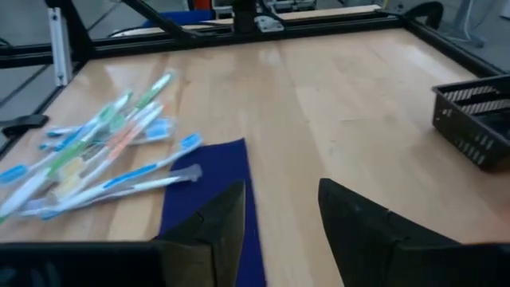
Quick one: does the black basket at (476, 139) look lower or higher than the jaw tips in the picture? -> higher
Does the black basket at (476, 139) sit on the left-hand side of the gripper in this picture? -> no
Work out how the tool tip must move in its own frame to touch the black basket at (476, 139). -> 0.221m to the right, 0.034m down and 0.158m forward
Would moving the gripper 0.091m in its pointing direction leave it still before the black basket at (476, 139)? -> yes
